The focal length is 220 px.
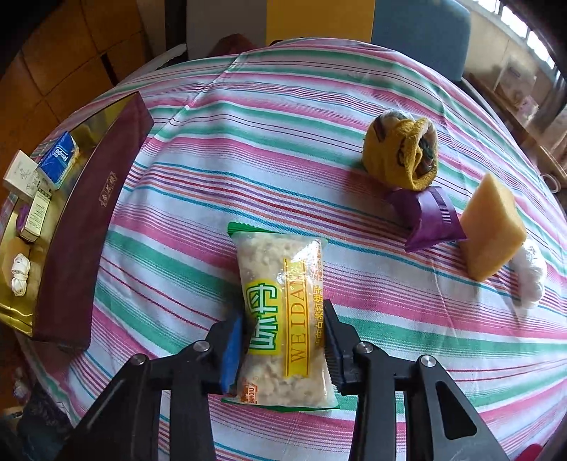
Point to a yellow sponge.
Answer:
(493, 227)

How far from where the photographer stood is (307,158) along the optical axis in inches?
6.87

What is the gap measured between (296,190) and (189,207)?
0.268ft

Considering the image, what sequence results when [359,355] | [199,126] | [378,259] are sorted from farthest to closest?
[199,126], [378,259], [359,355]

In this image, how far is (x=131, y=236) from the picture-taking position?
0.14 metres

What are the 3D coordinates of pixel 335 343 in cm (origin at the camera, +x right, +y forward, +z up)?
(2.2, 8.1, -3.9)

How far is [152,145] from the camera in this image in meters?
0.20

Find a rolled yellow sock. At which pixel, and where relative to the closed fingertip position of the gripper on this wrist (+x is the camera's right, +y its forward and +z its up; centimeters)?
[400,153], offset (7.8, -1.0, 9.9)

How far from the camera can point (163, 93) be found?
0.836 ft

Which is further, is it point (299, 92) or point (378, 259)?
point (299, 92)

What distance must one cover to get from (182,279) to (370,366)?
118mm

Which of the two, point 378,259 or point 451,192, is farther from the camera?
point 451,192

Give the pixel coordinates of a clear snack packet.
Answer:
[284, 305]

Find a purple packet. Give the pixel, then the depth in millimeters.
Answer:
(429, 220), 116 millimeters

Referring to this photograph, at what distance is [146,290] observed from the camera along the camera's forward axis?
12.4cm

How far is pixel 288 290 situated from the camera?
0.10 m

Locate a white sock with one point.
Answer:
(532, 273)

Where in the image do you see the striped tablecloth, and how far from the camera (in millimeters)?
(284,124), 195 millimeters

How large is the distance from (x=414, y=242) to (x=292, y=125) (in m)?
0.16

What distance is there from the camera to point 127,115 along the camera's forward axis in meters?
0.15

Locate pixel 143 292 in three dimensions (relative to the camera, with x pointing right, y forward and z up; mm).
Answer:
(-94, 124, -30)

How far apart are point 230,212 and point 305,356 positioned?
107 millimetres

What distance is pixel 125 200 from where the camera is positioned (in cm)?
16.1
